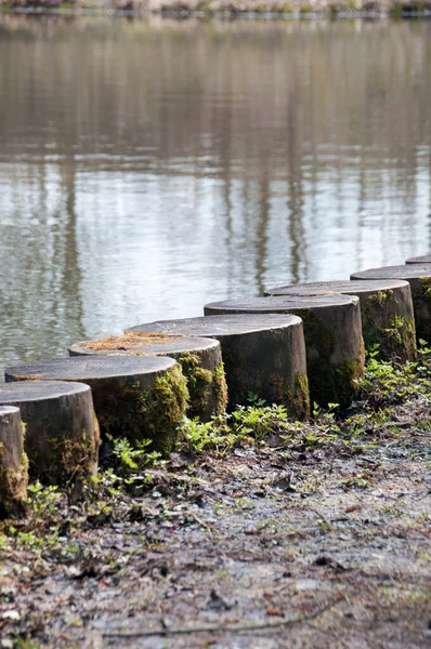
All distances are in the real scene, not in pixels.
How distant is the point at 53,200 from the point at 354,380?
43.6 ft

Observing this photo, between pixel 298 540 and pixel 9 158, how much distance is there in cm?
2279

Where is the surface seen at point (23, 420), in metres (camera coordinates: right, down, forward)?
(-0.71, 0.35, 8.38)

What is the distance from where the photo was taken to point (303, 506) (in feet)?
27.7

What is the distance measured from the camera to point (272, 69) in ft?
215

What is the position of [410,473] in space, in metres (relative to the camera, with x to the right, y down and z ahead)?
(0.80, 0.61, 9.29)

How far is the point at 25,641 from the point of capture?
21.1 ft

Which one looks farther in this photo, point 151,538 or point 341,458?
point 341,458

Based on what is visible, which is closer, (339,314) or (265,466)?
(265,466)

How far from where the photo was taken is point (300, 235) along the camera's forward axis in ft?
73.0

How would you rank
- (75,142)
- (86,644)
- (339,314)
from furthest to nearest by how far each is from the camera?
(75,142), (339,314), (86,644)

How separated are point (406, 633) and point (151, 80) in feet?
170

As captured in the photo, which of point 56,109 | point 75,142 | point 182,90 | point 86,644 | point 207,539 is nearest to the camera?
point 86,644

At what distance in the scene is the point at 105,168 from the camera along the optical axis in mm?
29155

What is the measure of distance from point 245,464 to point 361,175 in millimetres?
19802

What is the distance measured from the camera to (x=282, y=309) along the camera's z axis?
11406 millimetres

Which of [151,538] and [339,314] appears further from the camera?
[339,314]

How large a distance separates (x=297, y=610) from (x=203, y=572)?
67cm

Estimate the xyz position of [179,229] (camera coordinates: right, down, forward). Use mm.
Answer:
(-361, -942, 22503)

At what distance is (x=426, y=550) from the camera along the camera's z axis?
7.46 meters

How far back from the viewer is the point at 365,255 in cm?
2070

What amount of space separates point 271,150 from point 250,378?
22.4 meters

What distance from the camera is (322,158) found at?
3221 cm
